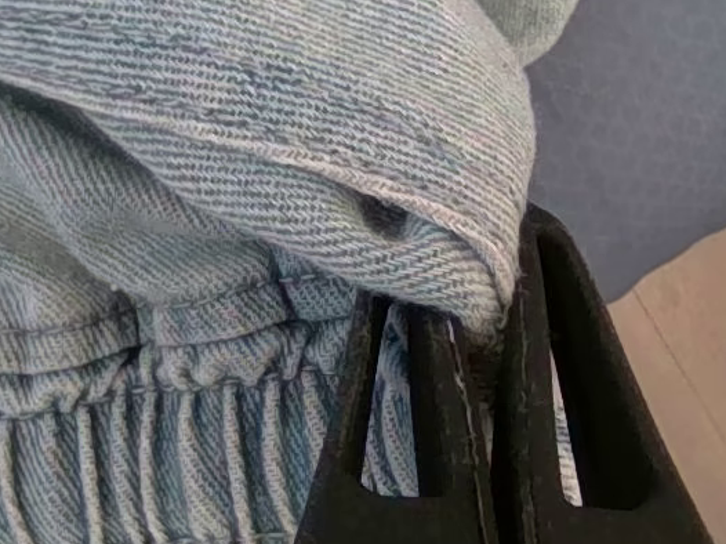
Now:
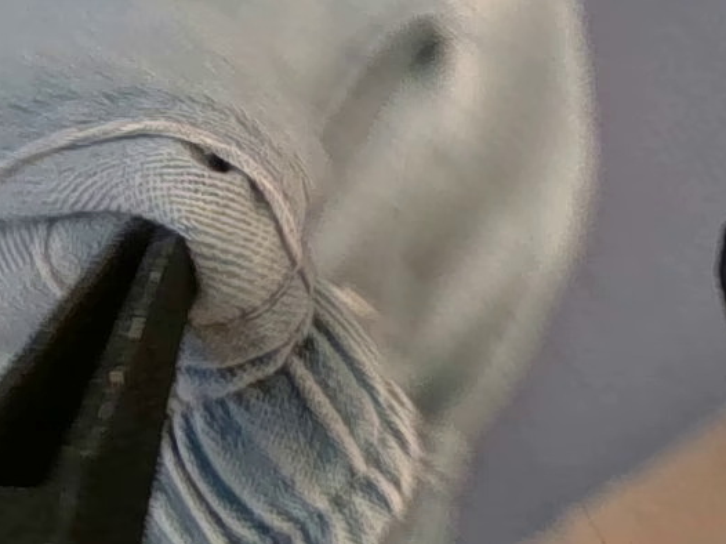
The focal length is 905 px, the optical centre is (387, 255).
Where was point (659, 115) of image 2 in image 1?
out of view
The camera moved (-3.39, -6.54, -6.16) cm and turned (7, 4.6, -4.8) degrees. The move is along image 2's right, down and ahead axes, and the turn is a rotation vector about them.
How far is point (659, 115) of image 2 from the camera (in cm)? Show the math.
Match in image 1: out of view, so can't triangulate
Depth by eye ≈ 31.6 cm
